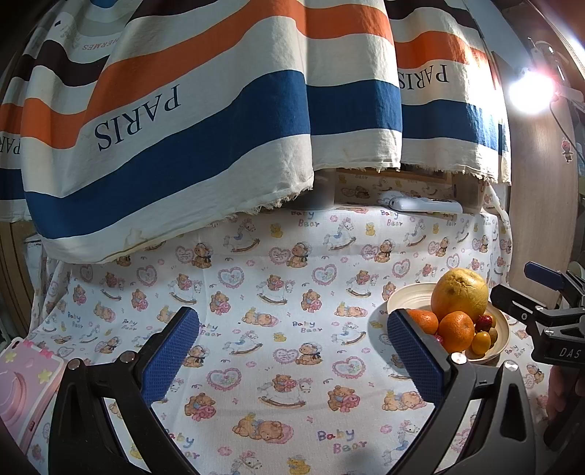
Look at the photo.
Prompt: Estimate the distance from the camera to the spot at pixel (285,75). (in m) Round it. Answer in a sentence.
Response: The distance from the camera to the spot at pixel (285,75) is 0.15 meters.

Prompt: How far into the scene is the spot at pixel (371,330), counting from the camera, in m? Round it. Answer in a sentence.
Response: The distance from the camera to the spot at pixel (371,330) is 0.27 meters.

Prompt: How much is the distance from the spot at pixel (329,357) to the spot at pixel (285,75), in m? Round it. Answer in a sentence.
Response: The segment joining the spot at pixel (329,357) and the spot at pixel (285,75) has a length of 0.29 meters.

